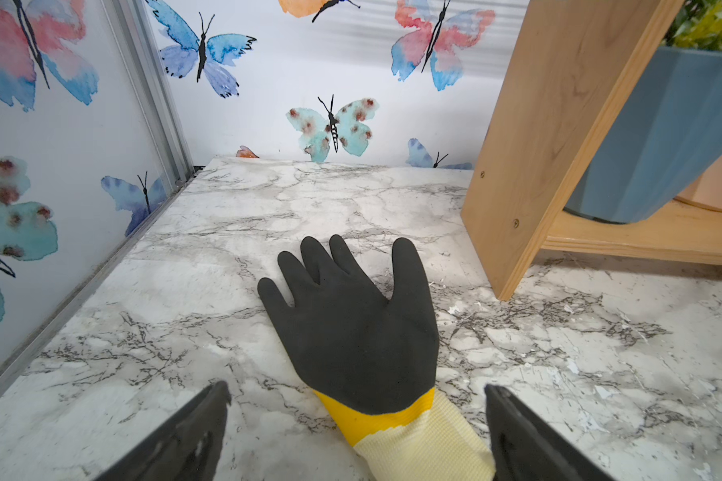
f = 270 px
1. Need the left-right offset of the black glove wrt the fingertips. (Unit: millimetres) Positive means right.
4
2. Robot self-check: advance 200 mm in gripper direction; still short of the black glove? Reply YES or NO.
NO
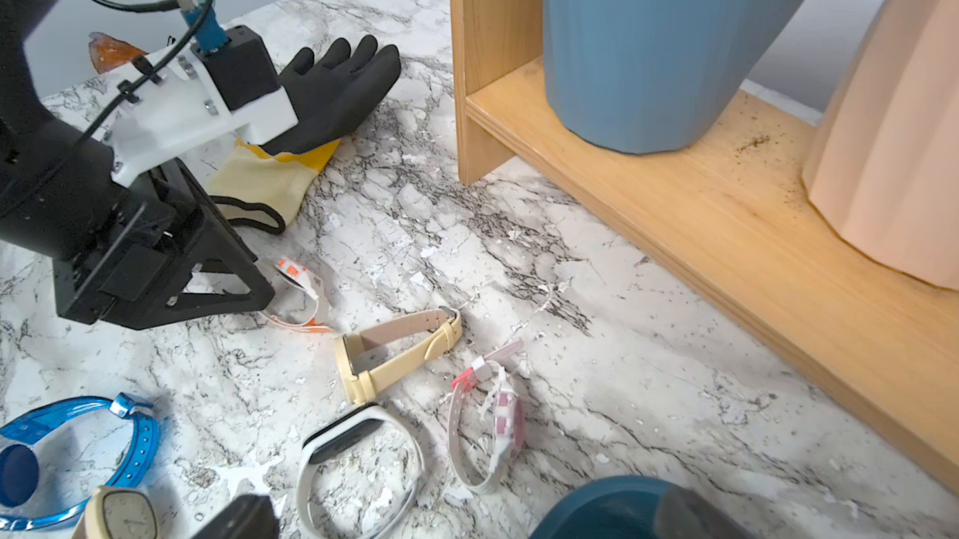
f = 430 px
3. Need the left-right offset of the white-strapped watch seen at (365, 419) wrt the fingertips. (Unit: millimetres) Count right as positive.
-49
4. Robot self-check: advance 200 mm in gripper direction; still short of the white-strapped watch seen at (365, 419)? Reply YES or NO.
NO
